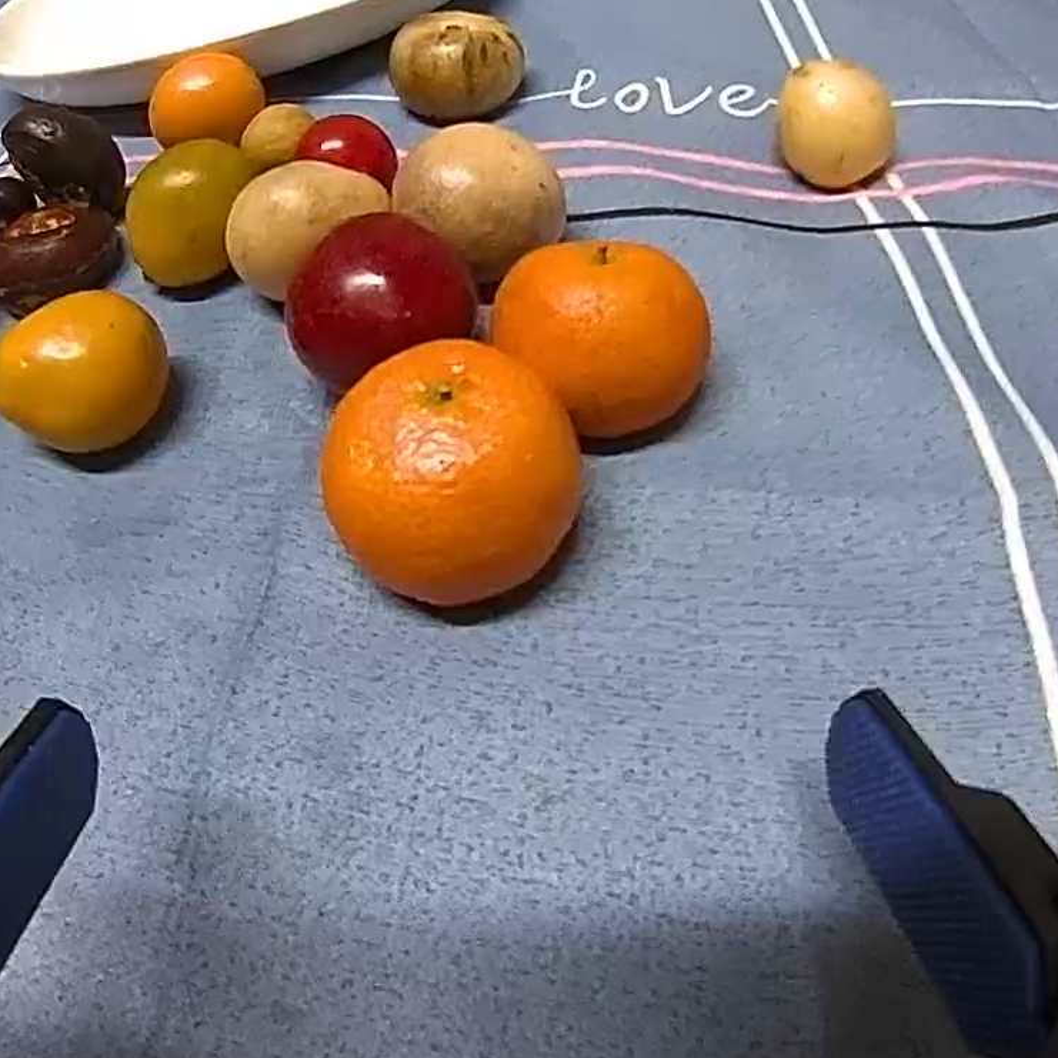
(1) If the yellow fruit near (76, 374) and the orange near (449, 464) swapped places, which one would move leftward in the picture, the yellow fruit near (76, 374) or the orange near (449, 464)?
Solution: The orange
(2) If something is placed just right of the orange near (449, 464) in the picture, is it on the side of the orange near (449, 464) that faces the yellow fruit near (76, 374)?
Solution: No
